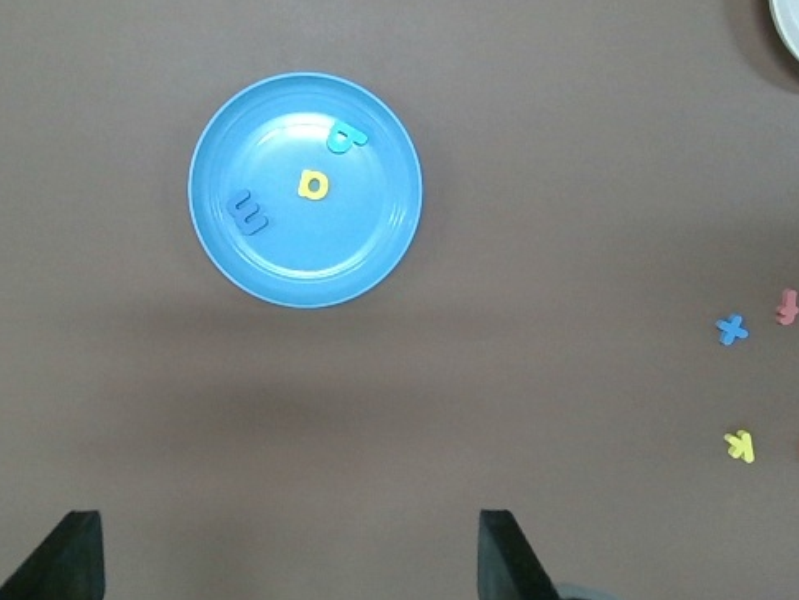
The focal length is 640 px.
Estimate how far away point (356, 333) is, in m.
0.587
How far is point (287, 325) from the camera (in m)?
0.583
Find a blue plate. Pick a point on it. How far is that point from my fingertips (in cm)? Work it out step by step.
Where the fingertips would meet: at (292, 525), depth ≈ 16.4 cm
Blue plate: at (303, 173), depth ≈ 54.9 cm
Forward = object depth − fingertip depth = 54.9 − 16.4 = 38.5 cm
Right of the fingertips ≈ -1.5 cm
Down from the fingertips ≈ -15.7 cm
Straight-line distance = √(forward² + right² + down²) = √(38.5² + (-1.5)² + (-15.7)²) = 41.6 cm
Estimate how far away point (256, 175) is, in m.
0.549
